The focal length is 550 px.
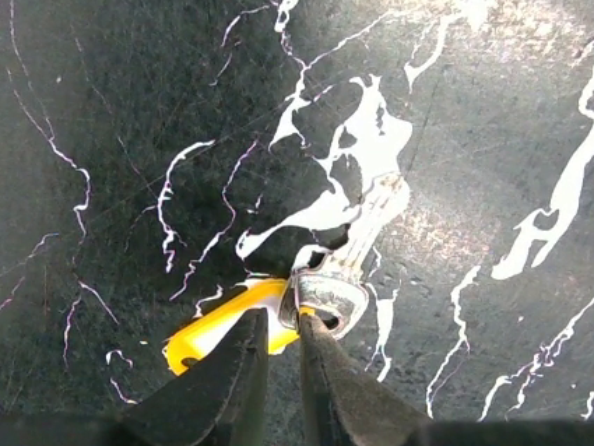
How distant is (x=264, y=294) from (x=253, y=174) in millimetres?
36

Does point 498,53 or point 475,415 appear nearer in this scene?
point 498,53

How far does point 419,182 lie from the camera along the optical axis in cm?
14.6

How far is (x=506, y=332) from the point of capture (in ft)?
0.549

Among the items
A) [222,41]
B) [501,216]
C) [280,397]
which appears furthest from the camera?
[280,397]

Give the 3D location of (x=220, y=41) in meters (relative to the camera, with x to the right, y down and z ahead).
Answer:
(-0.018, -0.042, 0.130)

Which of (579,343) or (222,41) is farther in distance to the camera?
(579,343)

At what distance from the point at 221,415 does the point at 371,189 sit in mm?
84

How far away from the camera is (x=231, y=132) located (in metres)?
0.139

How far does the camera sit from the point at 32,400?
17.3 cm

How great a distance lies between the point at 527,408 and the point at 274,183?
117mm

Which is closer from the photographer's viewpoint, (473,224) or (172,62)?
(172,62)

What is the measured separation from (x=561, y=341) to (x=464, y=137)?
0.251 ft

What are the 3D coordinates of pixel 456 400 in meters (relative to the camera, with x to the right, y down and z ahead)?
(0.053, 0.059, 0.178)

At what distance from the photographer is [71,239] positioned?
149 millimetres

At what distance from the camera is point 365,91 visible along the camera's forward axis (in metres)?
0.136

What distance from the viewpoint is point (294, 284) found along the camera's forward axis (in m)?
0.155

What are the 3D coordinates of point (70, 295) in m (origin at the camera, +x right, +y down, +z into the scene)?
(-0.066, 0.021, 0.157)

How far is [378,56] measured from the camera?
0.132 m

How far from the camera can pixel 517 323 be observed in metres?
0.166

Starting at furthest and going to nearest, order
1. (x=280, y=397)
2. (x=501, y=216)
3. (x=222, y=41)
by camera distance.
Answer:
1. (x=280, y=397)
2. (x=501, y=216)
3. (x=222, y=41)

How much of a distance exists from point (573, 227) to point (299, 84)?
3.38 inches

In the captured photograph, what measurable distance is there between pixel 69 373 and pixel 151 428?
11.4cm
